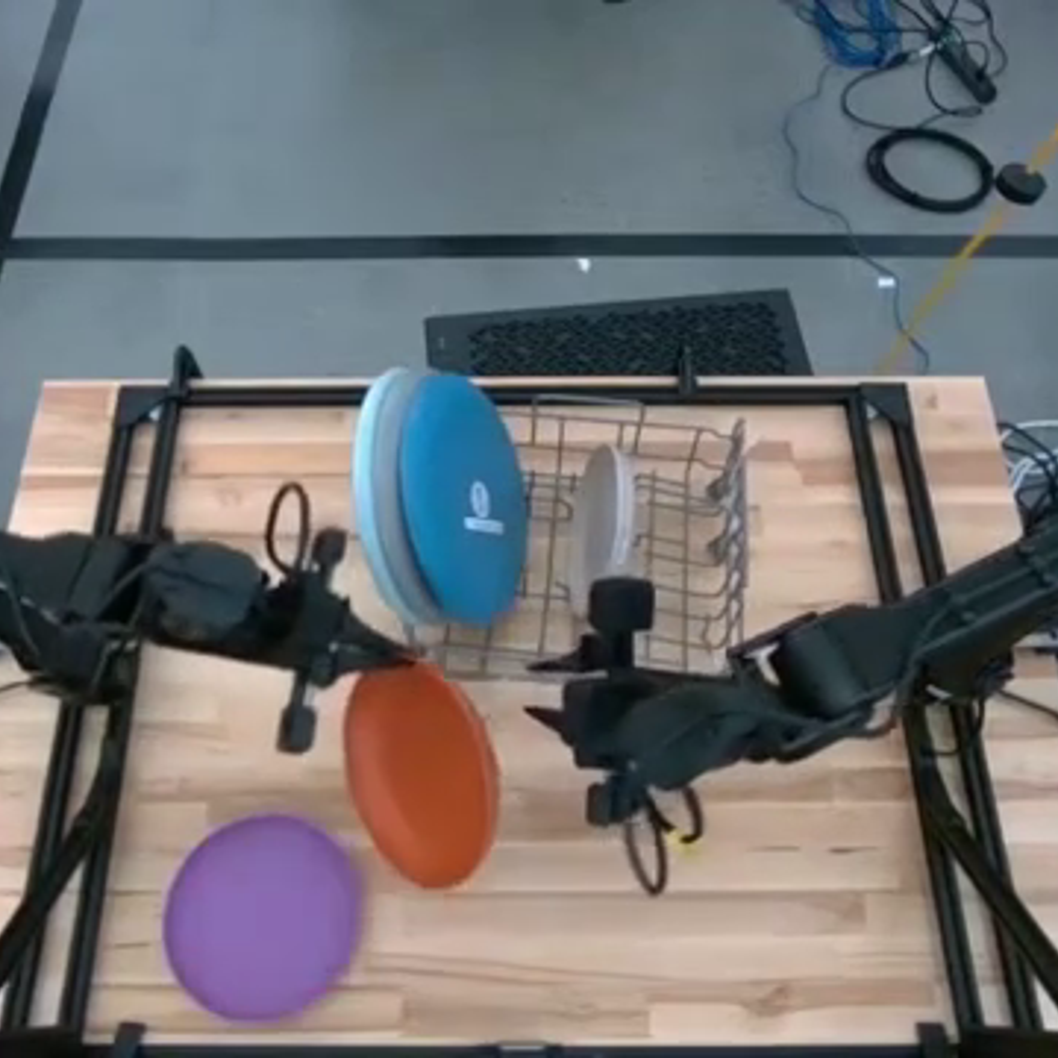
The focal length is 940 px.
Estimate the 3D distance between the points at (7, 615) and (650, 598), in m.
0.586
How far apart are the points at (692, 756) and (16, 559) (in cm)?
50.2
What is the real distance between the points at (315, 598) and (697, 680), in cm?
28.3
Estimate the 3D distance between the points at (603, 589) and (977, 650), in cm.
41.0
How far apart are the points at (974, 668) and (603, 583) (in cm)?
41.9
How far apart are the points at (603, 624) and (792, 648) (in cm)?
14.0
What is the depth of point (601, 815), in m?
0.689
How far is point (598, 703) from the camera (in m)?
0.638
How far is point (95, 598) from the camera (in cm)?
68.3
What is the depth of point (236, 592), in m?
0.650
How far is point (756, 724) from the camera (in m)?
0.601
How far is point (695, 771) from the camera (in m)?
0.567
